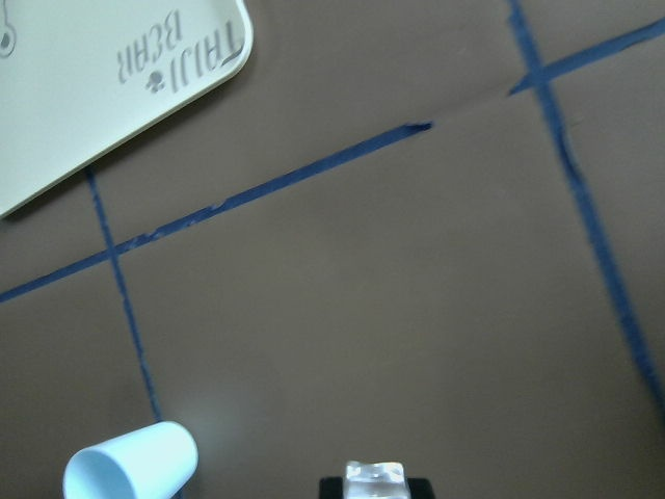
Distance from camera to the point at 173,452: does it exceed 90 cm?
no
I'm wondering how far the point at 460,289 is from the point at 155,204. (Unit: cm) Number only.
27.9
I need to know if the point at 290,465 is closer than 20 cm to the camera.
no
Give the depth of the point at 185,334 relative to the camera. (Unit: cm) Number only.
43.1
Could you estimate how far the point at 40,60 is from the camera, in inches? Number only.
19.0
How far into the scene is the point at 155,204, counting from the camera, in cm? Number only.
43.6
